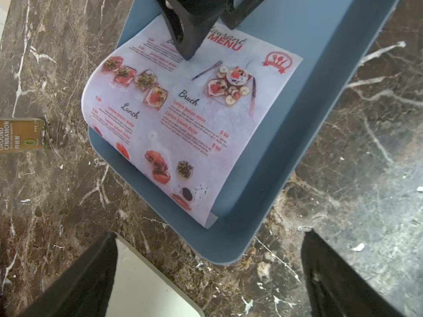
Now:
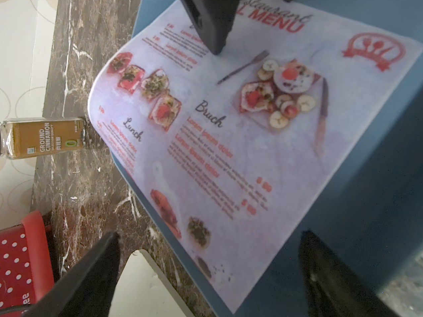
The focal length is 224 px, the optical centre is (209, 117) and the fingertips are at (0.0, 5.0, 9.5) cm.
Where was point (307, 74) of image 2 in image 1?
[244, 75]
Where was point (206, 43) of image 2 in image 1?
[182, 53]
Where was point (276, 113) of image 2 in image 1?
[229, 96]
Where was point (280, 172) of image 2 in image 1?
[232, 126]
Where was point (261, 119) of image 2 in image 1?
[221, 100]
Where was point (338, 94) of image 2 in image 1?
[260, 85]
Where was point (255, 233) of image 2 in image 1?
[220, 160]
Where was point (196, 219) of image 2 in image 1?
[183, 162]
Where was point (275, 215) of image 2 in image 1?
[231, 148]
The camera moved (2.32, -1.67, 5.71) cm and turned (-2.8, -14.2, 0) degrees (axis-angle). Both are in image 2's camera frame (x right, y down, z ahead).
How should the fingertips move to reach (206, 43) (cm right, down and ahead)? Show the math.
Match in image 1: (182, 53)
Lens distortion: small
Without the rotation = (182, 53) rotated by (2.8, 14.2, 0) degrees = (238, 41)
Disparity in x = 238 − 206 = 32 px
Pixels from centre = 238 − 209 = 29 px
Depth = (focal length × move right − pixels from centre × move ahead) ÷ disparity = (224 × 2.32 − 29 × 5.71) ÷ 32 = (519.68 − 165.59) ÷ 32 = 354.09 ÷ 32 = 11.1 cm
Right of the camera ≈ -0.1 cm
Down from the camera ≈ -3.5 cm
Offset = (right, down, depth) − fingertips = (-0.1, -3.5, 11.1) − (0.0, 5.0, 9.5) = (-0.1, -8.5, 1.6) cm
Between the fingers? no
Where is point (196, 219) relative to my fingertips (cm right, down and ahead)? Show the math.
Match in image 1: (183, 162)
Lens distortion: small
Without the rotation = (183, 162) rotated by (2.8, 14.2, 0) degrees = (239, 151)
Disparity in y = 151 − 219 = -68 px
Pixels from centre = 151 − 117 = 34 px
Depth = (focal length × move down − pixels from centre × move ahead) ÷ disparity = (224 × (-1.67) − 34 × 5.71) ÷ (-68) = (-374.08 − 194.14) ÷ (-68) = -568.22 ÷ (-68) = 8.4 cm
Right of the camera ≈ -0.5 cm
Down from the camera ≈ 3.6 cm
Offset = (right, down, depth) − fingertips = (-0.5, 3.6, 8.4) − (0.0, 5.0, 9.5) = (-0.5, -1.4, -1.1) cm
Between the fingers? no
